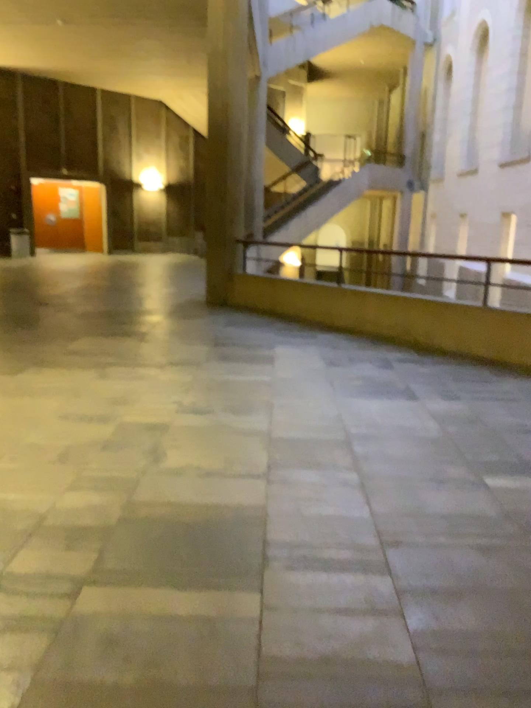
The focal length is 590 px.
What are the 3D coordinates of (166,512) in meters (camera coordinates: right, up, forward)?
(-0.41, -0.69, 2.48)

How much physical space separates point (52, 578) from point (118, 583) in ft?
0.76

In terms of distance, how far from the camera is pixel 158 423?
11.5ft

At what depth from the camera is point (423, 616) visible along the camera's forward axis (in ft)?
6.14

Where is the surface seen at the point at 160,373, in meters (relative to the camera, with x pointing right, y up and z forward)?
(-0.80, -0.21, 4.58)

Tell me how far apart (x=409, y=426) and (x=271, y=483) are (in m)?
1.23

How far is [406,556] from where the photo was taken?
7.26ft

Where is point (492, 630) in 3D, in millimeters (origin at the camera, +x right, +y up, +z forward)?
(700, -873, 1825)

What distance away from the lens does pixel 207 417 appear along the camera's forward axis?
144 inches

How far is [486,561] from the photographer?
2.20 metres

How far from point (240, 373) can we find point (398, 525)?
242cm

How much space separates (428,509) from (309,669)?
3.69 feet

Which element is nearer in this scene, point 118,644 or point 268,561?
point 118,644

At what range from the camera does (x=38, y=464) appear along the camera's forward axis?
293 cm

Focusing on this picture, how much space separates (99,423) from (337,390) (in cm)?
173

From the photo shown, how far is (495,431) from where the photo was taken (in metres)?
3.62

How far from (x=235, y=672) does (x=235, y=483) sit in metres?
1.17

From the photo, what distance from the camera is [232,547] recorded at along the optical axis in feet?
7.31

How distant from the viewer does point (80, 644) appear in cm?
170
